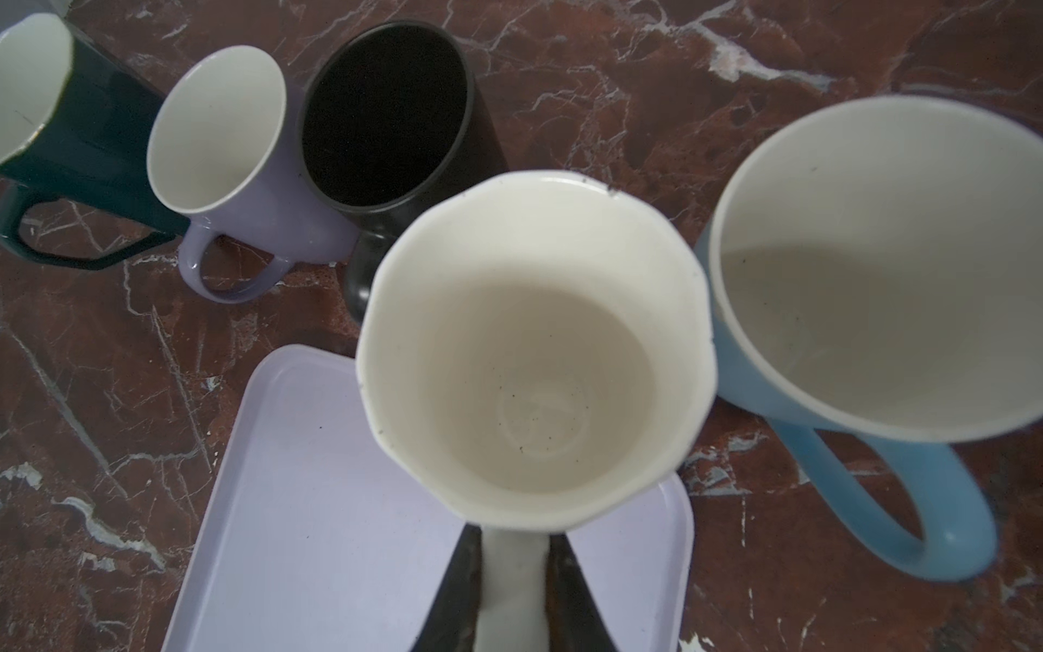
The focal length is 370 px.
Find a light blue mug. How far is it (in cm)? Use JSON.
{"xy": [867, 250], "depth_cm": 12.8}
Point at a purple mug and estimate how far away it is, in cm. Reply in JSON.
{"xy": [197, 177], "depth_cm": 20.4}
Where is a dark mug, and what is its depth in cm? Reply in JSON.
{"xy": [400, 143], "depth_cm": 20.1}
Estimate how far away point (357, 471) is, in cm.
22.2
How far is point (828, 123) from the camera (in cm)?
10.2
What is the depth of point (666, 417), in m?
0.085
